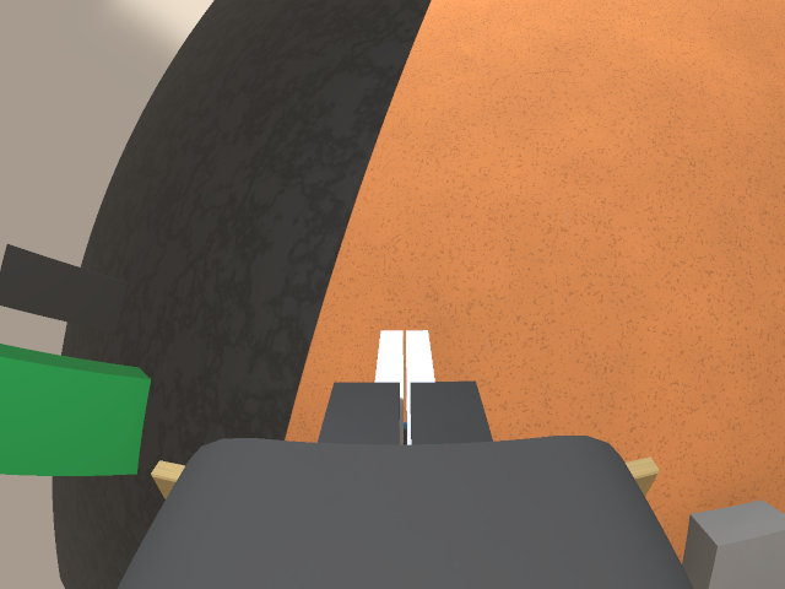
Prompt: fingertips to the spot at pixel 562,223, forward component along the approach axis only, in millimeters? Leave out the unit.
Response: 25

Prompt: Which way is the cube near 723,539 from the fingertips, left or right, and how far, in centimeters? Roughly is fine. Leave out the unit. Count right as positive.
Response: 11

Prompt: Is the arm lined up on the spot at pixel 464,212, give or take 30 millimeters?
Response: no

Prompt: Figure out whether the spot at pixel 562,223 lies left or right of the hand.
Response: right

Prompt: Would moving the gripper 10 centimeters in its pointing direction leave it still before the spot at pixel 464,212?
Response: no

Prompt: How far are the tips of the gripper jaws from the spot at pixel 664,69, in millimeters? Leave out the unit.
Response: 208

